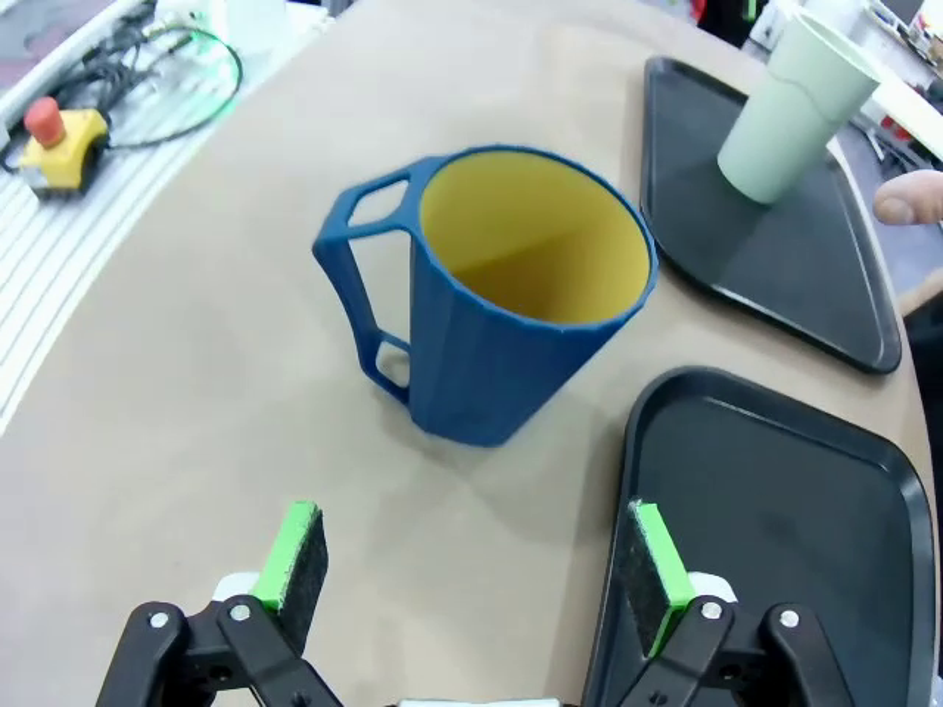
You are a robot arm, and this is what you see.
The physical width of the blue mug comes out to 8.9cm.
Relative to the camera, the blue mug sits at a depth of 21.4cm.
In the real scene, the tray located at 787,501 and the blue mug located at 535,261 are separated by 20.4cm, point to point.
